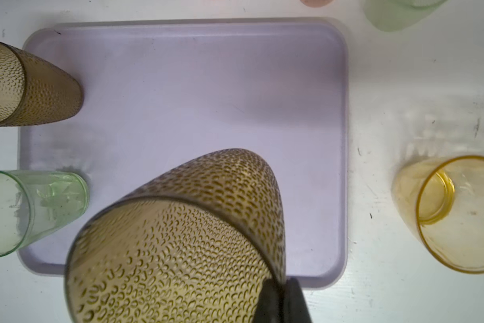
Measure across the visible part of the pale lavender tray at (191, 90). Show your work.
Physical size ≈ 38.6 cm
Opposite edges: (19, 152), (346, 154)
Size in the image = √((346 − 19)² + (154 − 152)²) = 327 px
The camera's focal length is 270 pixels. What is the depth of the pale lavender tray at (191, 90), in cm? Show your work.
Depth = focal length × physical size ÷ size in the image = 270 × 38.6 ÷ 327 = 31.9 cm
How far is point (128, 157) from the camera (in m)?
0.314
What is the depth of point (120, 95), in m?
0.315
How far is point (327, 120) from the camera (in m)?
0.297
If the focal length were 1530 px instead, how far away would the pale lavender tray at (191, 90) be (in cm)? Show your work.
Depth = focal length × physical size ÷ size in the image = 1530 × 38.6 ÷ 327 = 180.6 cm
